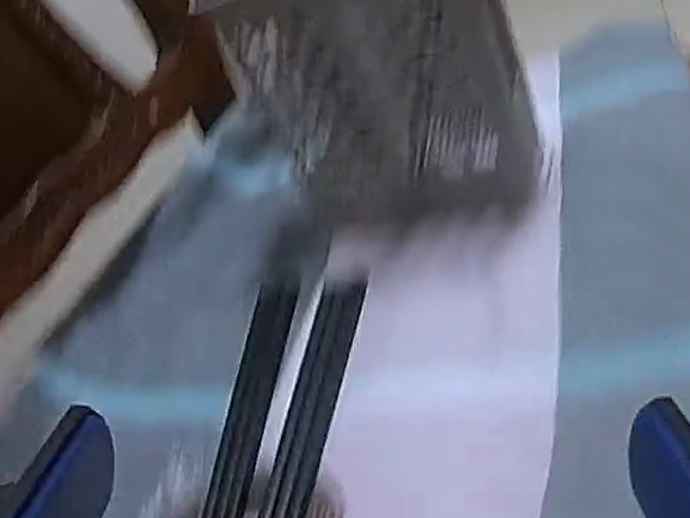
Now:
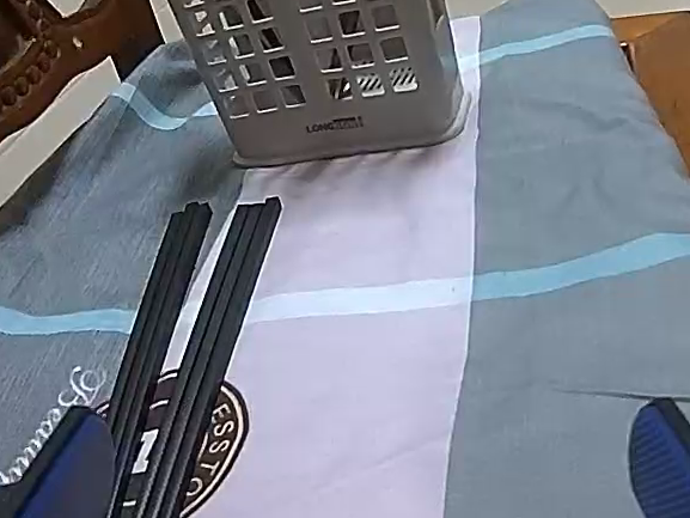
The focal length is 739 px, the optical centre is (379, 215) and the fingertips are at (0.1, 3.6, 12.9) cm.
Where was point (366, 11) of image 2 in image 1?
[440, 79]
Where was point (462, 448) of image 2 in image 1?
out of view
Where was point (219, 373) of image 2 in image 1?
[314, 462]
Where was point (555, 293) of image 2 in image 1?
[639, 373]
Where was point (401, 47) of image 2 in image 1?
[477, 110]
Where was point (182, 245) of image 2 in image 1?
[269, 332]
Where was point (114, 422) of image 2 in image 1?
[213, 513]
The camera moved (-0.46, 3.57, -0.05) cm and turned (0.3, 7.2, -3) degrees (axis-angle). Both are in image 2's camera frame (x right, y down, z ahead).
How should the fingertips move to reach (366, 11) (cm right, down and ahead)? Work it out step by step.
Match in image 1: (440, 79)
Lens distortion: small
Corrected for the turn = (440, 79) rotated by (-0.3, -7.2, 3) degrees = (354, 84)
Disparity in y = 84 - 11 = 73 px
Pixels from centre = 84 - 215 = -131 px
Depth = (focal length * move down - pixels from centre * move ahead) / disparity = (739 * 3.57 - (-131) * (-0.05)) / 73 = (2638.23 - 6.55) / 73 = 2631.68 / 73 = 36.1 cm
Right of the camera: about -0.6 cm
Down from the camera: about -10.2 cm
From the fingertips = (right, down, depth) - fingertips = (-0.6, -10.2, 36.1) - (0.1, 3.6, 12.9) = (-0.7, -13.8, 23.2) cm
If I closed now, would that point be between the fingertips? no
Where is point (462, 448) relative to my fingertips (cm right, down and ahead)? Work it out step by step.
Match in image 1: out of view, so can't triangulate
Estimated depth: about 21.4 cm
Right of the camera: about 2.5 cm
Down from the camera: about 7.0 cm
From the fingertips = (right, down, depth) - fingertips = (2.5, 7.0, 21.4) - (0.1, 3.6, 12.9) = (2.4, 3.4, 8.5) cm
If I closed now, would that point be between the fingertips? no
